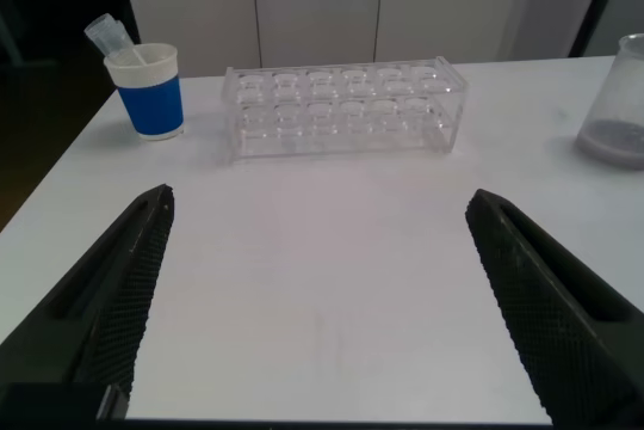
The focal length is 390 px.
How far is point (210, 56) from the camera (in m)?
1.239
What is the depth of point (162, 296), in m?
0.283
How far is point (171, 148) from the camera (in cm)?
44.4
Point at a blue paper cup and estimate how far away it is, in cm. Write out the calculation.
Position in the image: (146, 83)
Edges: (136, 46), (172, 137)
Apparent size = sqrt((172 - 136)^2 + (137 - 46)^2) = 98 px
Physical size: about 10.8 cm
Distance from the camera = focal length * physical size / apparent size = 390 * 10.8 / 98 = 43.0 cm
